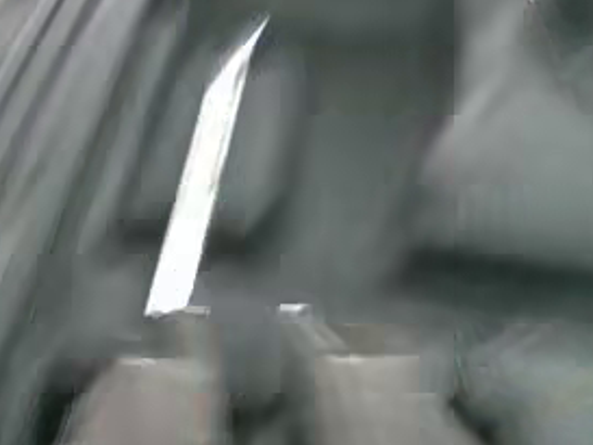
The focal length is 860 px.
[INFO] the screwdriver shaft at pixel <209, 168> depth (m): 0.149
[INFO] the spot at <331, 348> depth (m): 0.086
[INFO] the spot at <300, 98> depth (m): 0.164
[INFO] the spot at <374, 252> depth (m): 0.143
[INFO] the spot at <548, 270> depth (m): 0.141
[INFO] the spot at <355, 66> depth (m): 0.174
